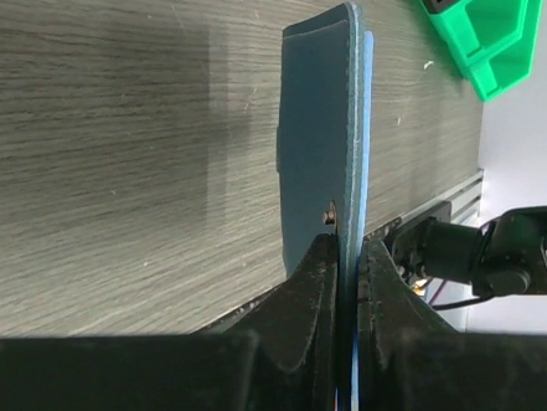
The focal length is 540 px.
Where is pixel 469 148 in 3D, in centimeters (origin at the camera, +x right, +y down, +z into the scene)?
(28.4, -8.2, 74.1)

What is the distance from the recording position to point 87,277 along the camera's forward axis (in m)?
0.231

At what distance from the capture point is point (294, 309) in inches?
3.53

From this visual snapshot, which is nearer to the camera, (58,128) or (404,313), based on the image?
(404,313)

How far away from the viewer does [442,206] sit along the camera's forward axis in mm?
633

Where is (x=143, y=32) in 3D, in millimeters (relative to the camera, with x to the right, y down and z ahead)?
(-53, -72, 230)

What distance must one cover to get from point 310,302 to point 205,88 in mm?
193

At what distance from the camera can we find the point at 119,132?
0.229 metres

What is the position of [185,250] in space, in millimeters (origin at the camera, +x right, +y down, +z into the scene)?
(-42, 22, 276)

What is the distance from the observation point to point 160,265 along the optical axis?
0.264 meters

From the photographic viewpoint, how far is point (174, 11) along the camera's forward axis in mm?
241

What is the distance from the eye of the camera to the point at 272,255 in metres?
0.345

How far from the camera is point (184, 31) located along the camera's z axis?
0.813ft

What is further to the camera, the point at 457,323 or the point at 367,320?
the point at 457,323

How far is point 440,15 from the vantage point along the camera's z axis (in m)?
0.442

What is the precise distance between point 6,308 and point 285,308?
14.9cm

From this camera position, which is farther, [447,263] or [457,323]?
[457,323]

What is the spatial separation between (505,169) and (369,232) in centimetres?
43.2

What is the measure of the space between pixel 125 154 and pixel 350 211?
14.3 centimetres

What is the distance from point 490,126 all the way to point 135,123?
687 millimetres

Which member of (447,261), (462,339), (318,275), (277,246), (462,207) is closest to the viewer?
(462,339)

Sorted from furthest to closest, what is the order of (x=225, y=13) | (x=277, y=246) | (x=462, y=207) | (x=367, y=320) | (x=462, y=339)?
(x=462, y=207) > (x=277, y=246) > (x=225, y=13) > (x=367, y=320) > (x=462, y=339)

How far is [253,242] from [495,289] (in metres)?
0.294
